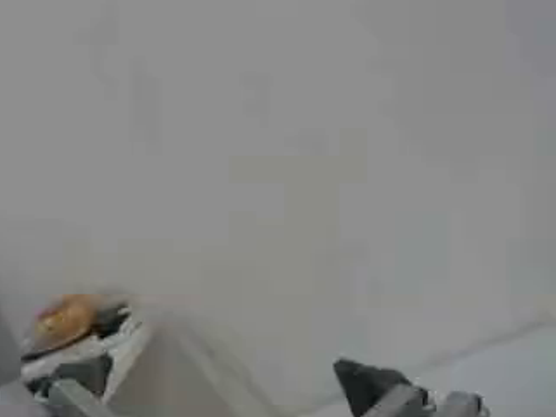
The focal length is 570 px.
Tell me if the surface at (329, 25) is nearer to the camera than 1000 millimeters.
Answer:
yes
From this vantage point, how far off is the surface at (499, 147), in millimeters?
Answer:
688 millimeters
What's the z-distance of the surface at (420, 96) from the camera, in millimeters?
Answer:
684 millimeters
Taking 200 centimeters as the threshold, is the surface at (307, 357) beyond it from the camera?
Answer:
no
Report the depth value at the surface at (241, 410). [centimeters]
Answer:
80 centimeters
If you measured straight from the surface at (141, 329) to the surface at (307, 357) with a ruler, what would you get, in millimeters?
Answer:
226 millimeters
